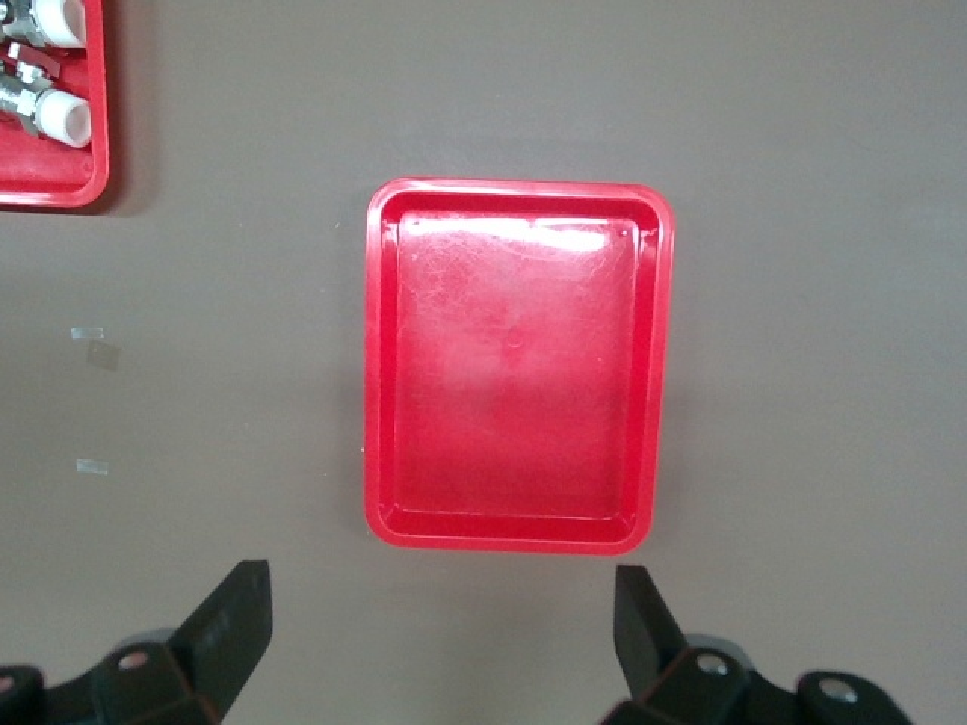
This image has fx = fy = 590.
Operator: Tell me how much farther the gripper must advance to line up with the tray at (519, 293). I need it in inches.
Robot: 15.1
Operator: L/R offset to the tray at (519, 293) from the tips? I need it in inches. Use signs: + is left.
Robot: -1.7
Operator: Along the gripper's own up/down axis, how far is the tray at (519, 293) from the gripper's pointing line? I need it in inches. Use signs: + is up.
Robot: 3.2
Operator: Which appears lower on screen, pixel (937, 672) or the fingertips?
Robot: pixel (937, 672)
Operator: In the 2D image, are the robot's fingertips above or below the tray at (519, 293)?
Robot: below
